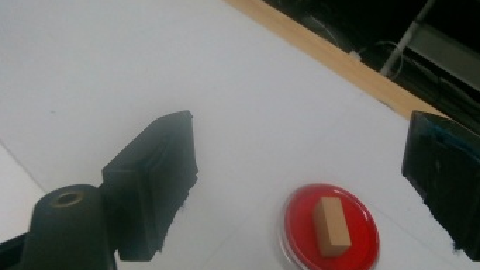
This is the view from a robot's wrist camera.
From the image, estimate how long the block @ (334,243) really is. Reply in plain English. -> Somewhere around 3.9 centimeters.
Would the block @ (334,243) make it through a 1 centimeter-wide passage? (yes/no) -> no
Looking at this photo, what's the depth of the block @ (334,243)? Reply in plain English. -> Its depth is about 20.0 centimeters.
